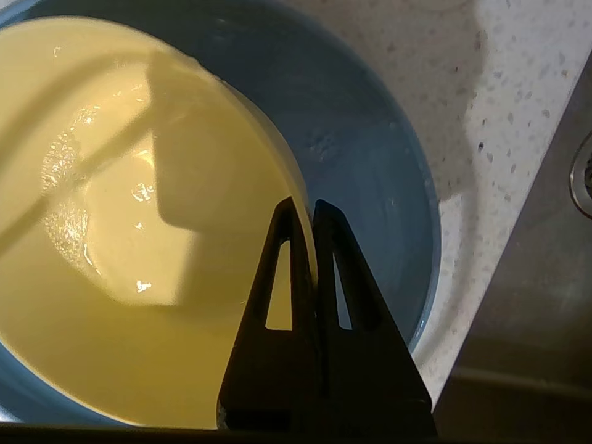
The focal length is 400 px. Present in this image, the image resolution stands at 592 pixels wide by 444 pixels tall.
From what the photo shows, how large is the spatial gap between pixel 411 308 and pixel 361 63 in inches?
3.76

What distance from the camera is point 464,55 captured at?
14.9 cm

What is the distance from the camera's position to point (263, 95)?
149 mm

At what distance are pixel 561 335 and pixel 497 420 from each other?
12.4 centimetres

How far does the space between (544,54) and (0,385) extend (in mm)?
244

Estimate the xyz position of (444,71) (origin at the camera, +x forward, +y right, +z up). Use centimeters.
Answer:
(15.0, 5.4, 5.5)

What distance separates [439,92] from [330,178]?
5.1 centimetres

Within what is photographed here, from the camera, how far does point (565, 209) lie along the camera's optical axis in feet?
1.41

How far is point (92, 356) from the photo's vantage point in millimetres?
154

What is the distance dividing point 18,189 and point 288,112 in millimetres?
105

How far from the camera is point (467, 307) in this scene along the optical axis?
18.7 cm

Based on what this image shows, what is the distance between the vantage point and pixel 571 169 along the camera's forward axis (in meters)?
0.42

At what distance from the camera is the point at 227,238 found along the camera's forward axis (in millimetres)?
154

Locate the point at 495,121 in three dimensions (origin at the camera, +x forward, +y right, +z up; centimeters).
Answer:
(16.0, 7.6, 3.9)

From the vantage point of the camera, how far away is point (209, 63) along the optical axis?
0.472ft

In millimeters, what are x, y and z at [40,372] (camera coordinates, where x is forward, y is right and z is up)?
(145, -99, -58)

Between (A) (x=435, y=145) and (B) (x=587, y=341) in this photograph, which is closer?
(A) (x=435, y=145)

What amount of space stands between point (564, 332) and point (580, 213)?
14.7 cm

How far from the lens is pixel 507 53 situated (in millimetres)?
152

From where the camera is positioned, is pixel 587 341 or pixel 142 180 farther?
pixel 587 341

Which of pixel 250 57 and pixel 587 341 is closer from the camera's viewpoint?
pixel 250 57
